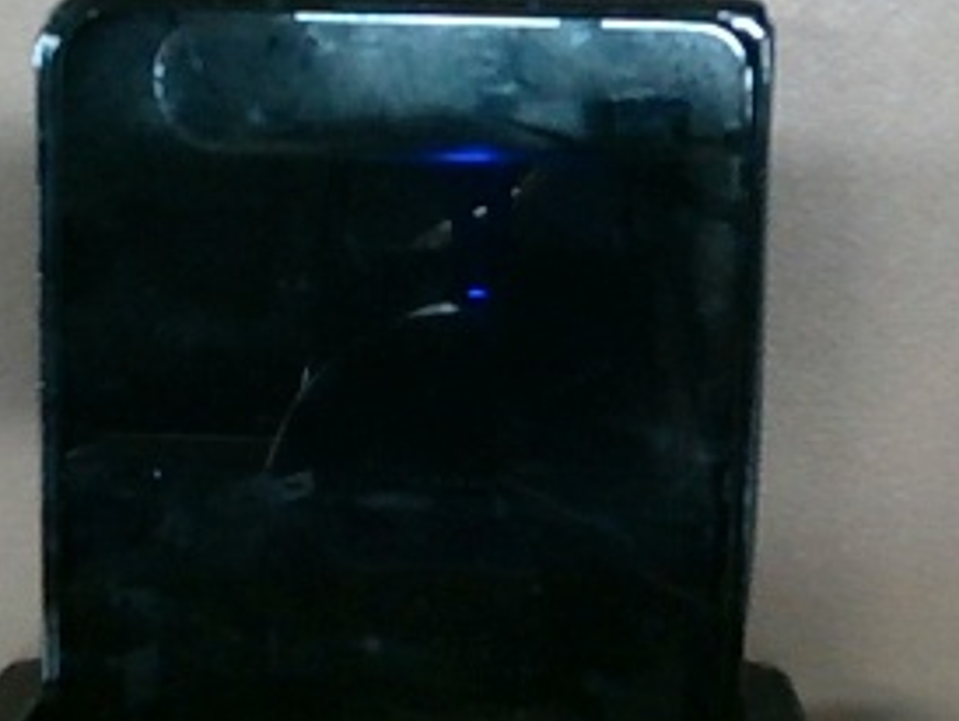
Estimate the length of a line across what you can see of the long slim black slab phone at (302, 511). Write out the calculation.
Real size ≈ 6.9 cm
Endpoints: (47, 511), (750, 511)
Apparent size = 750 − 47 = 703 px
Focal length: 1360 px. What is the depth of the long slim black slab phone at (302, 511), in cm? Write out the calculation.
Depth = focal length × real size ÷ apparent size = 1360 × 6.9 ÷ 703 = 13.3 cm
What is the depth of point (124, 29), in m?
0.127
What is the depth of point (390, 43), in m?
0.126
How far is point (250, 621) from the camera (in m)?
0.132
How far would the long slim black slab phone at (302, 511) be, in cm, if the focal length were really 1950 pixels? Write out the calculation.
Depth = focal length × real size ÷ apparent size = 1950 × 6.9 ÷ 703 = 19.1 cm
